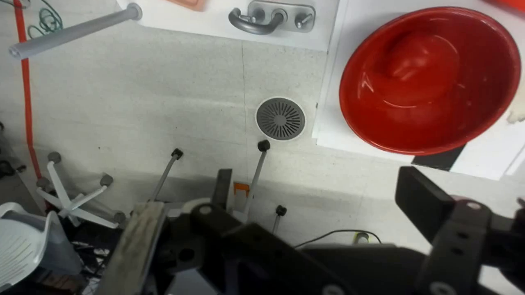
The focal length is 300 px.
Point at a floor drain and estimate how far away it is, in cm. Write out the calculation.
Pixel: (279, 116)
Edge pixels: (256, 119), (305, 119)
Span in pixels = 305 - 256 = 49 px
Real span ≈ 23.6 cm
Distance = focal length * real span / span in pixels = 300 * 23.6 / 49 = 144.5 cm
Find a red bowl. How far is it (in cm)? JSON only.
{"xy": [431, 78], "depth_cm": 32.3}
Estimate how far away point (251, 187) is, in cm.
137.4
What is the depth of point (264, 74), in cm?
132.2
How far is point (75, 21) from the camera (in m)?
1.393
